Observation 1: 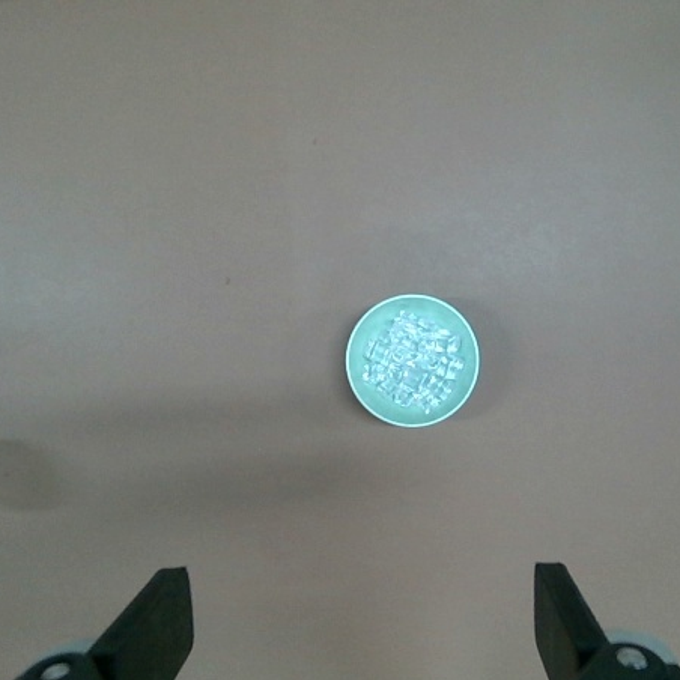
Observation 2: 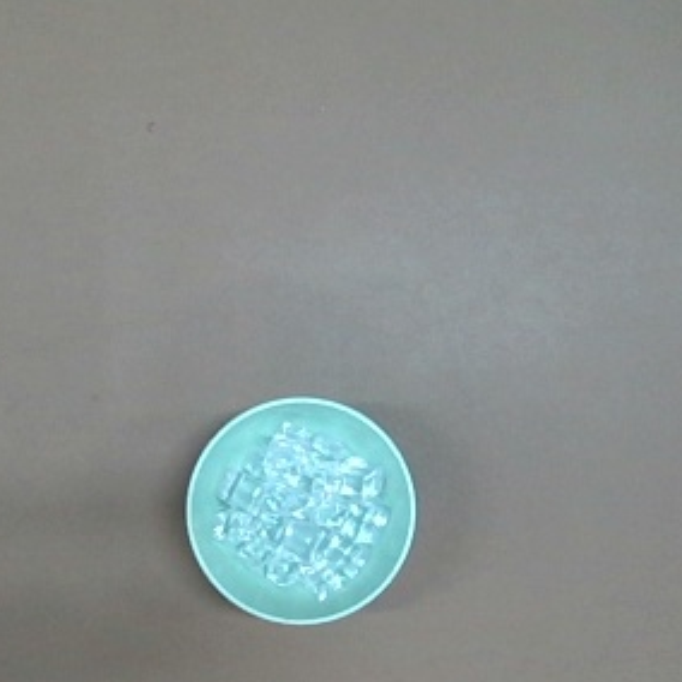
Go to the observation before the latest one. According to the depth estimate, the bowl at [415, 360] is 24.3 inches from the camera.
